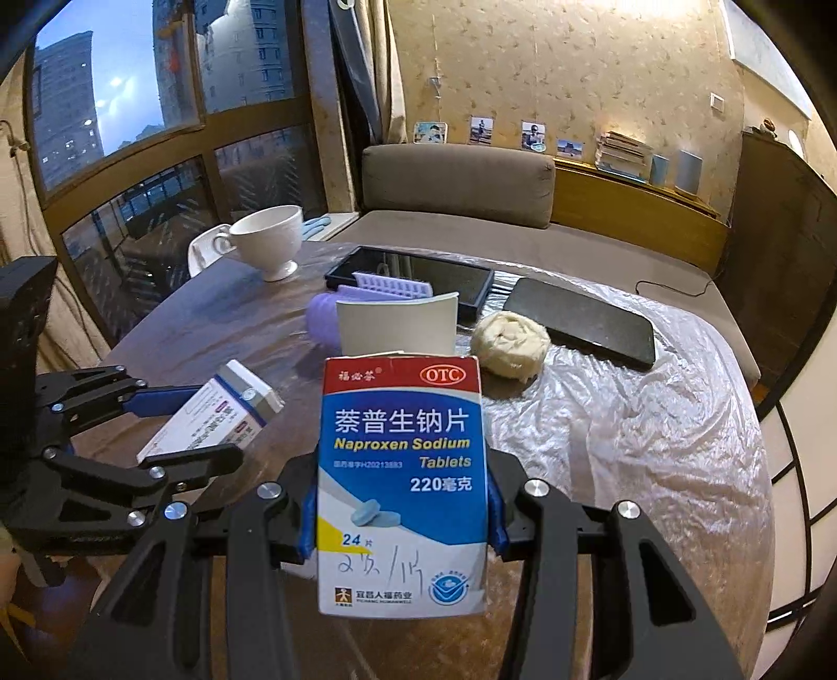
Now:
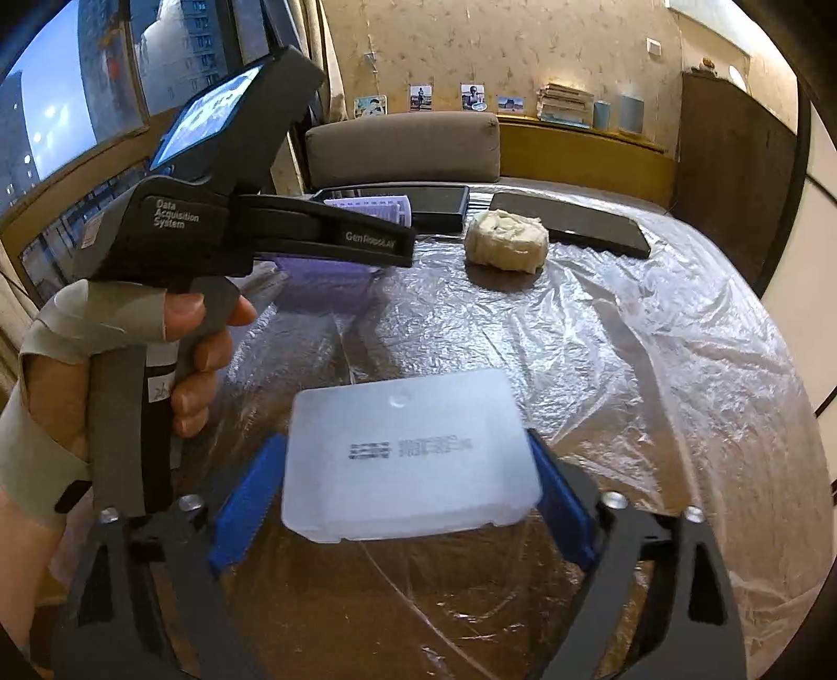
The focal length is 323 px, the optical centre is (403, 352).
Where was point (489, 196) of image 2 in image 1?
[514, 279]
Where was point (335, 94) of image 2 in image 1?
[396, 116]
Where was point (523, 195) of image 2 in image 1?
[546, 283]
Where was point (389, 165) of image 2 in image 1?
[442, 195]
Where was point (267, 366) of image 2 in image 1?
[280, 428]
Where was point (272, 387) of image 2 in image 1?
[282, 449]
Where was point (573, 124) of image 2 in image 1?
[629, 177]
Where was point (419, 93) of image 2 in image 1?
[480, 125]
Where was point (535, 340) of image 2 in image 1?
hidden
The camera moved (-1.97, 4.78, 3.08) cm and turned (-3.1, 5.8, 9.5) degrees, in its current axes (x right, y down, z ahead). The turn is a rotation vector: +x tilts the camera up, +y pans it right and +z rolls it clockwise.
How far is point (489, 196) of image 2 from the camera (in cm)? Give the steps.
Same point in image 1: (514, 279)
Lens distortion: too large to triangulate
Estimated depth ≈ 28.3 cm
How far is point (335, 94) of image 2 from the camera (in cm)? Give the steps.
Same point in image 1: (396, 116)
Lens distortion: too large to triangulate
Estimated depth ≈ 120.6 cm
